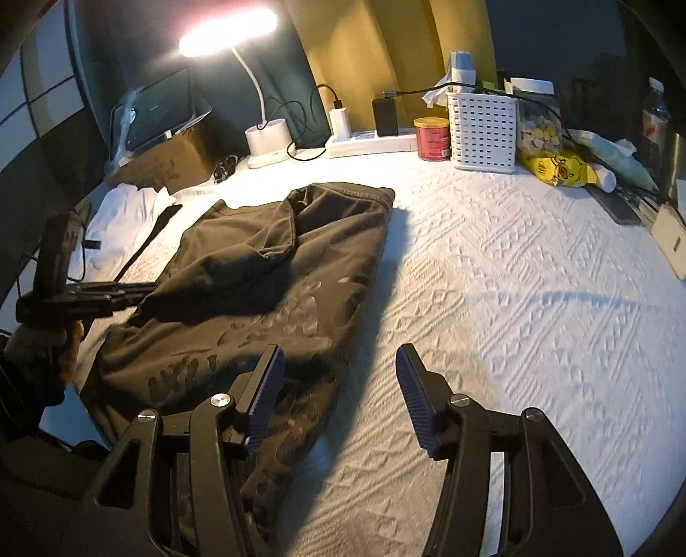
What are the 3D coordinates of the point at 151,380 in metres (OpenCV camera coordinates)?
(-0.138, 0.075, 0.149)

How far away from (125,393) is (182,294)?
104 mm

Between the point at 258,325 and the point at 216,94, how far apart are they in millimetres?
547

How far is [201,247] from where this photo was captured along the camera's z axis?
0.914 ft

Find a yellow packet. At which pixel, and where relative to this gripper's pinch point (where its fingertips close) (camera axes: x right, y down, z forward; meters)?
(552, 168), offset (0.276, -0.181, 0.108)

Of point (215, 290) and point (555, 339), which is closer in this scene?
point (555, 339)

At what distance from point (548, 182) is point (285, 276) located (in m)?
0.355

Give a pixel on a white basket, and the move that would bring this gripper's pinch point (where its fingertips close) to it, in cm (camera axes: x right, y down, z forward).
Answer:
[481,128], offset (18.6, -23.5, 14.0)

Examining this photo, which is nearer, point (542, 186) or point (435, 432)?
point (435, 432)

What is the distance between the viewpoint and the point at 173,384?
0.146m

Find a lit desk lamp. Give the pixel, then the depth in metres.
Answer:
(266, 141), 0.485 metres

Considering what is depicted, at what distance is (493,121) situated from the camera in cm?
25.5

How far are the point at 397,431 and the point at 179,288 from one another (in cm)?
20.7

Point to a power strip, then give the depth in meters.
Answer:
[368,143], 0.408 meters

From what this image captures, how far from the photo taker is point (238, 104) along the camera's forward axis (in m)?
0.454

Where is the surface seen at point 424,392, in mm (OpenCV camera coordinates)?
(29, 39, 81)

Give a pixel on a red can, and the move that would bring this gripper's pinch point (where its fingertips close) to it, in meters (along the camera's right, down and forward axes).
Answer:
(431, 139), offset (0.136, -0.244, 0.207)

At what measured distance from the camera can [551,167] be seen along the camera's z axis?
23.8cm

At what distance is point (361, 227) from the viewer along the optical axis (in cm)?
22.8

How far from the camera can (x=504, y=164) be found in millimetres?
291

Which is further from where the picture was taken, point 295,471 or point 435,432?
point 295,471

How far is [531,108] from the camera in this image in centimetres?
22.0
